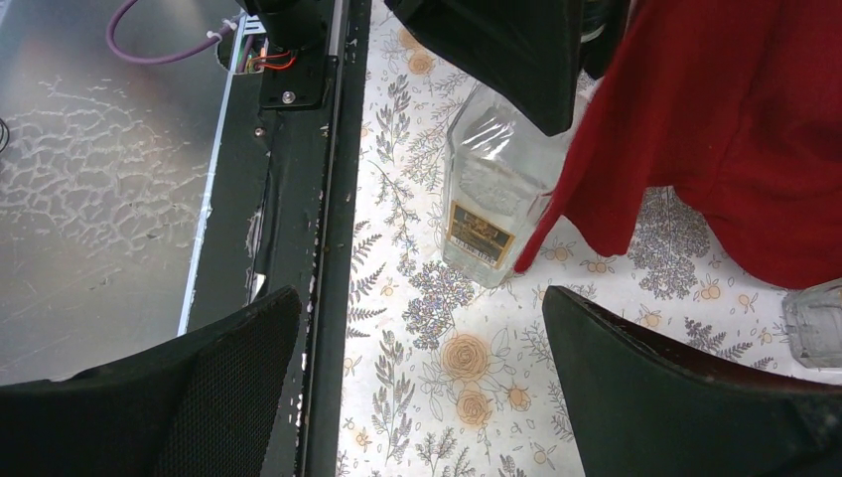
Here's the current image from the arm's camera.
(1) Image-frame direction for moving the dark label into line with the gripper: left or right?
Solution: Left
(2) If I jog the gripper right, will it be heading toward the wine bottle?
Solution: Yes
